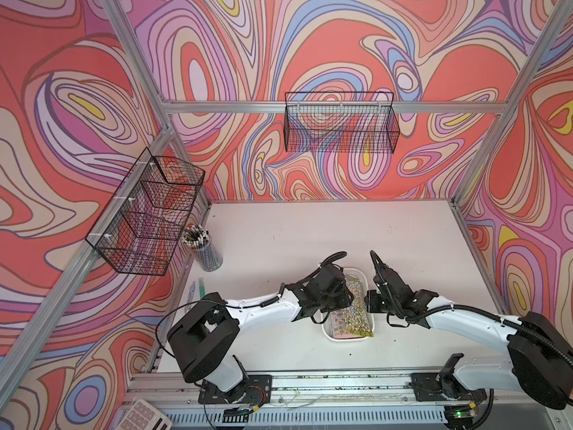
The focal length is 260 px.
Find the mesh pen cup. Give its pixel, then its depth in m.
(212, 259), 0.963 m
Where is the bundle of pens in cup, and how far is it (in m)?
(195, 236), 0.904 m
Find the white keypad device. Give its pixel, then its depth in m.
(142, 415), 0.693 m
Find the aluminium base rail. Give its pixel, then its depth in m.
(378, 397), 0.736 m
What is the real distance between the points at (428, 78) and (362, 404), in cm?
102.6
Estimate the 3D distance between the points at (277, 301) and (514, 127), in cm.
97.6
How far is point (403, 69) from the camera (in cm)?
84.9
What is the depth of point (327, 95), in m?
0.909
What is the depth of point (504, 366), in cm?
51.2
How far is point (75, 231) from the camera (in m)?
0.590
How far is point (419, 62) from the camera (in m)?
0.836
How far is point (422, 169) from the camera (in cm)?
114.4
